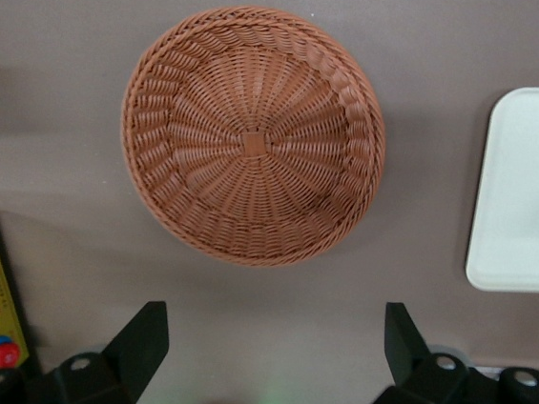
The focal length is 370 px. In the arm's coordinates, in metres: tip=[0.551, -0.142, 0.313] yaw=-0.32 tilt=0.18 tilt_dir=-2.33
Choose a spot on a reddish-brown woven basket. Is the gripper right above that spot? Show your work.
Reddish-brown woven basket: pixel (254, 131)
Going straight down, the gripper lands at: (314, 151)
Error right in the image ≈ -0.073 m
Error up in the image ≈ 0.022 m
Image right, in the arm's axes = (cos(yaw), sin(yaw)) = (cos(-0.32), sin(-0.32)) = (0.949, -0.315)
Image up, in the arm's axes = (-sin(yaw), cos(yaw)) = (0.315, 0.949)
Move = error right × image right + error up × image up = -0.073 × (0.949, -0.315) + 0.022 × (0.315, 0.949) = (-0.062, 0.044) m
Target = tip + move = (0.551, -0.142) + (-0.062, 0.044) = (0.489, -0.098) m
Distance to move = √((-0.062)² + 0.044²) = 0.076 m
Lined up (within 0.02 m)? 0.076 ≥ 0.02, so no
